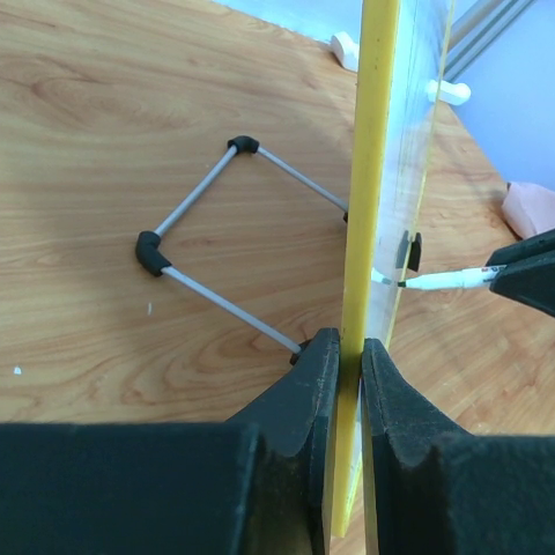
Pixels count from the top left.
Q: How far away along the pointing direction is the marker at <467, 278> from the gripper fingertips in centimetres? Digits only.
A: 8.2
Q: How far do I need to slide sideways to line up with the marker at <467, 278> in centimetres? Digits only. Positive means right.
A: 5.7
